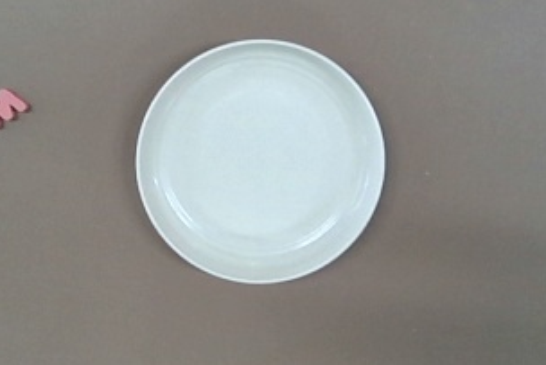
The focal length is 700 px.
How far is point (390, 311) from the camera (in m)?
0.604
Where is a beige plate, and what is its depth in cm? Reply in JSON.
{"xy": [261, 159], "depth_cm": 57.5}
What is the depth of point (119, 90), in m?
0.568
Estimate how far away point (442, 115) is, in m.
0.569
